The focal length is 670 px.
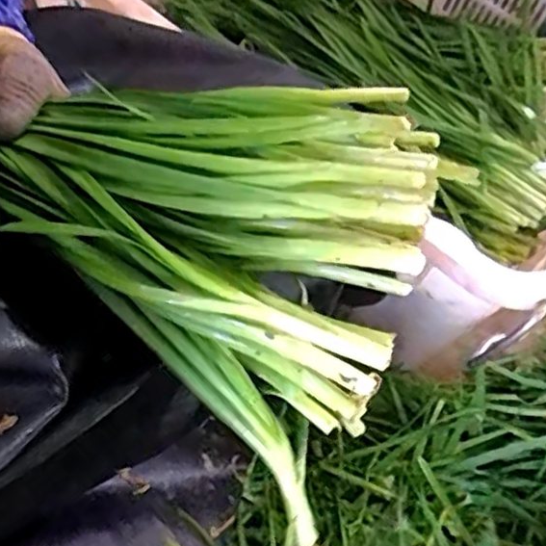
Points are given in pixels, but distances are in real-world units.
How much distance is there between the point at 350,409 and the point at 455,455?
504 millimetres

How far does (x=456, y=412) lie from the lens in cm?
74.7

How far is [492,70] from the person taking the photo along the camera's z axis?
776 millimetres

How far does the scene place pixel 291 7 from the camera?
0.823 m

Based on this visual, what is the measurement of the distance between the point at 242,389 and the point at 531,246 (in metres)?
0.454

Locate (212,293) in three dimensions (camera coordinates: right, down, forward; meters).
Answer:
(-0.026, 0.009, 0.289)

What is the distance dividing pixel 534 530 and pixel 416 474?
12.5cm

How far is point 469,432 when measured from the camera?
757 mm

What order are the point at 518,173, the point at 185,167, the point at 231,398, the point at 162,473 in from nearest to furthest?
the point at 185,167
the point at 231,398
the point at 162,473
the point at 518,173

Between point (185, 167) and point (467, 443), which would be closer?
point (185, 167)

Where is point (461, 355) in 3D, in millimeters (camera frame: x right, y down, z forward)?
(238, 105, 852)

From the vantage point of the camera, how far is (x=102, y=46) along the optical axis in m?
0.465

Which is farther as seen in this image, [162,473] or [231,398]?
[162,473]

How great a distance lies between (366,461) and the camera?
72.4 cm

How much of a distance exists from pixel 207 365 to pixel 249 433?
40mm

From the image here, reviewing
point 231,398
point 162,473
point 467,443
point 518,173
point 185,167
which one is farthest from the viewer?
point 467,443

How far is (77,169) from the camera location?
0.313m

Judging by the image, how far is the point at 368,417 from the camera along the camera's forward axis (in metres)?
0.774

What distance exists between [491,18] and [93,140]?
2.259 feet

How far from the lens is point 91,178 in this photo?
0.308m

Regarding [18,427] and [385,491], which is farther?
[385,491]

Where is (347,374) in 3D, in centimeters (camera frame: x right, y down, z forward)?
(3.1, 4.3, 28.3)

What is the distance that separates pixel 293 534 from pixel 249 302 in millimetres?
119
